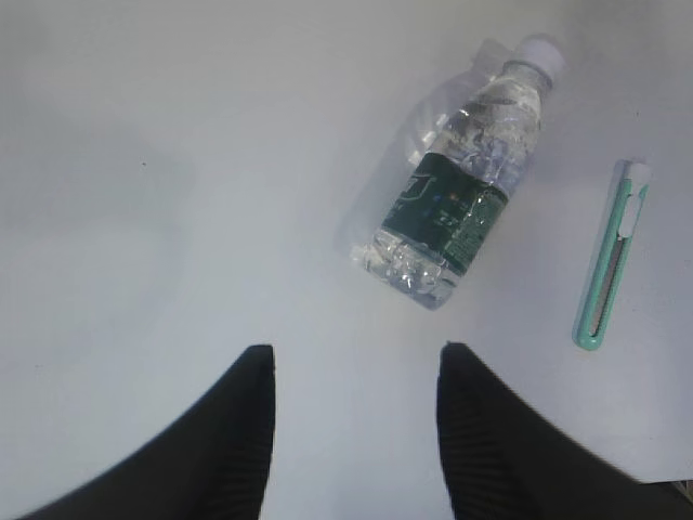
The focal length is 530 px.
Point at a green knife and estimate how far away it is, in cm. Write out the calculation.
Location: (609, 260)
Endpoints: (585, 348), (640, 164)
Span in pixels = √((640 − 585)² + (348 − 164)²) = 192 px
Actual span ≈ 12.8 cm
Depth = focal length × actual span / span in pixels = 530 × 12.8 / 192 = 35.3 cm
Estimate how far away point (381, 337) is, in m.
0.36
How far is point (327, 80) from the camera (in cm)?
37.2
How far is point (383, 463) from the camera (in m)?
0.36
